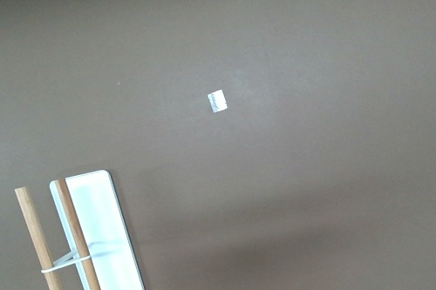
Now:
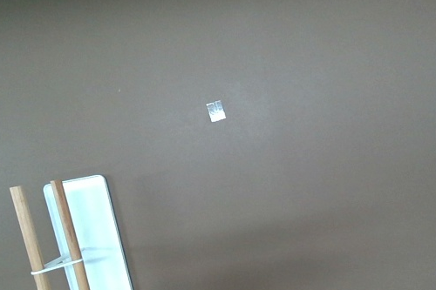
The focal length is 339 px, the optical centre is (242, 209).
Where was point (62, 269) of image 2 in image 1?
[72, 265]
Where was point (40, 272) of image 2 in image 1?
[50, 270]
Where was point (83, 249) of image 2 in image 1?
[91, 244]
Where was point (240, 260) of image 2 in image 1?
[246, 251]
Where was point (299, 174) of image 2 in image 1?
[304, 163]
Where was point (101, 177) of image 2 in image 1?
[105, 172]
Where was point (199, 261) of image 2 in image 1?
[206, 253]
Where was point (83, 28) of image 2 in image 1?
[78, 19]
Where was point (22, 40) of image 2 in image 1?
[18, 35]
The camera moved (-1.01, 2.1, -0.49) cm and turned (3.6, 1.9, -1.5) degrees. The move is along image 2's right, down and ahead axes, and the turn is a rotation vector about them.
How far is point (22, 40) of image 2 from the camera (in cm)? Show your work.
Match in image 1: (18, 35)
Lens distortion: small
Without the rotation = (18, 35) rotated by (-3.6, -1.9, 1.5) degrees = (13, 52)
Shift in y = 52 − 40 = 12 px
Pixels from centre = 52 − 209 = -157 px
Depth = (focal length × move down − pixels from centre × move ahead) ÷ shift = (339 × 2.1 − (-157) × (-0.49)) ÷ 12 = (711.9 − 76.93) ÷ 12 = 634.97 ÷ 12 = 52.9 cm
